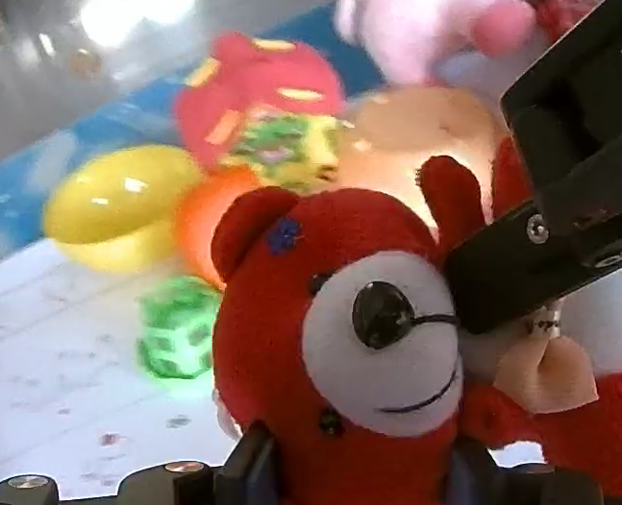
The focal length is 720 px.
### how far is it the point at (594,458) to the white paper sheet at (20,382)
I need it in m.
0.337 m

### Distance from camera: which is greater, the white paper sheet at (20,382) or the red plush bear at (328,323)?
the white paper sheet

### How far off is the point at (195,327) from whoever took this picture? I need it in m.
0.349 m

